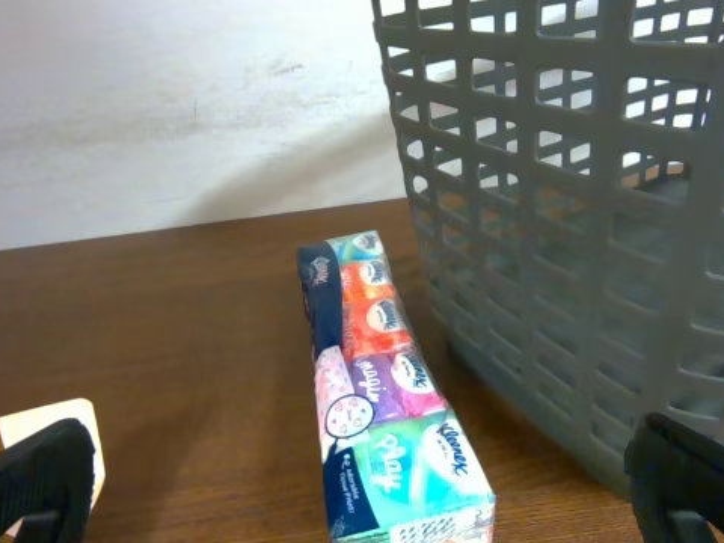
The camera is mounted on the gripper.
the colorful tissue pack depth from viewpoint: 22.3 centimetres
